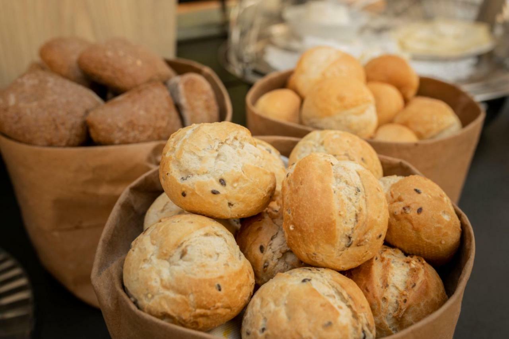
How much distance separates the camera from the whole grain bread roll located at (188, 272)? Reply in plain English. The camera is 42.5 centimeters from the whole grain bread roll located at (188, 272).
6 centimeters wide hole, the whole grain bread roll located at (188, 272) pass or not No
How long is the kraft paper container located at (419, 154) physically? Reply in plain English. My estimate is 21.2 centimeters.
